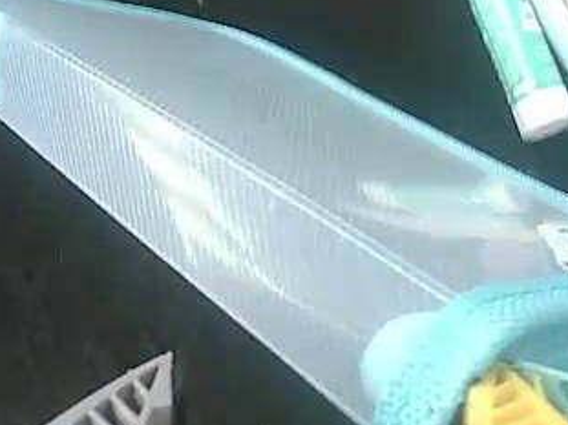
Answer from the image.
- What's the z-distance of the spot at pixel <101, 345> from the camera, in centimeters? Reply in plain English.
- Looking through the camera, the spot at pixel <101, 345> is about 27.1 centimeters away.
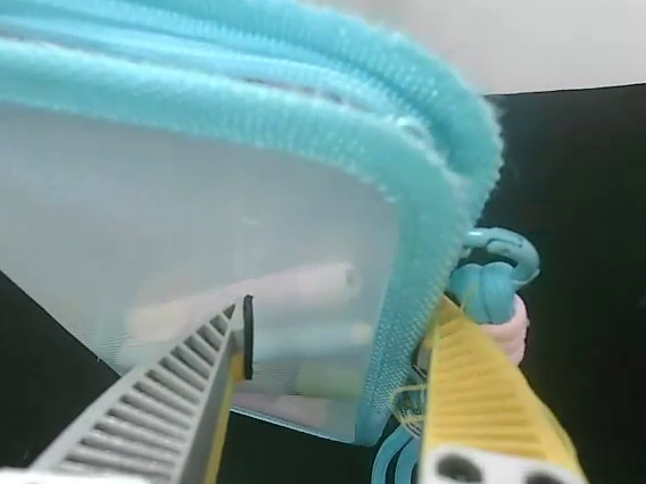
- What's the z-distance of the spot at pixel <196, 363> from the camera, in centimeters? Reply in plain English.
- Looking through the camera, the spot at pixel <196, 363> is about 10.5 centimeters away.
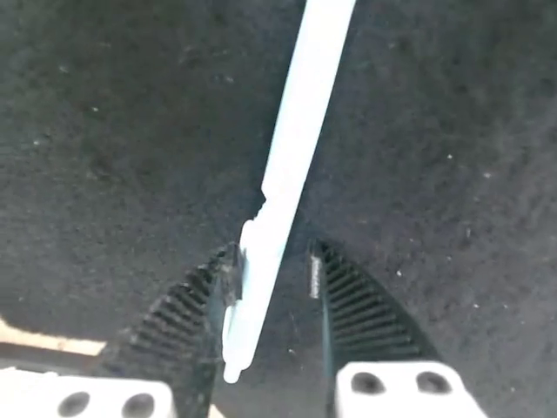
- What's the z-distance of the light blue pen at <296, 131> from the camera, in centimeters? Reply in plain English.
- Looking through the camera, the light blue pen at <296, 131> is about 10.6 centimeters away.
